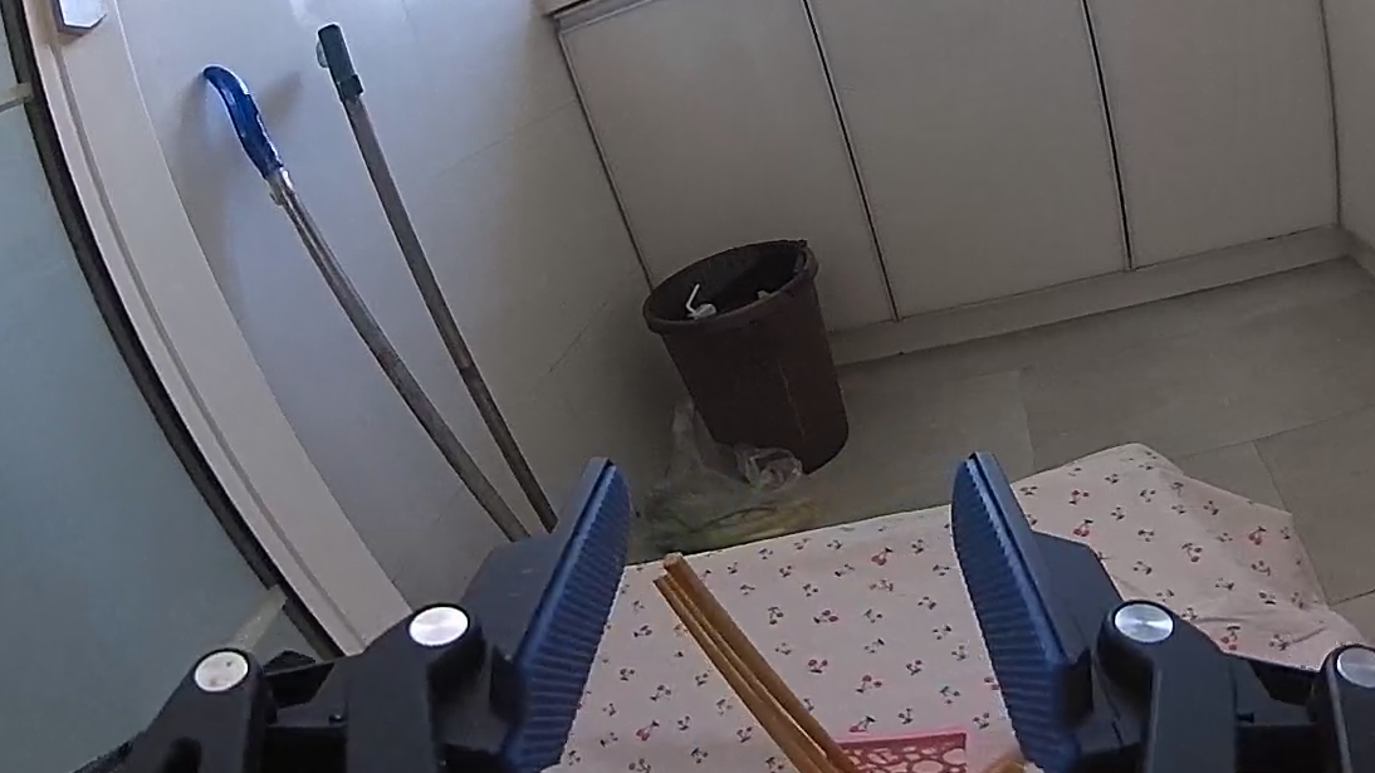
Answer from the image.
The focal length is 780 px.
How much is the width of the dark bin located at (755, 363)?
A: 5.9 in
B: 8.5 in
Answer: B
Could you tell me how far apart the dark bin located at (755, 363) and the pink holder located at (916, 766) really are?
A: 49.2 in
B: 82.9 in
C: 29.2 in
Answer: C
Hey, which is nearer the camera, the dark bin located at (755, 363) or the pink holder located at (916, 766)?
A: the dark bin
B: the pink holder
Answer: B
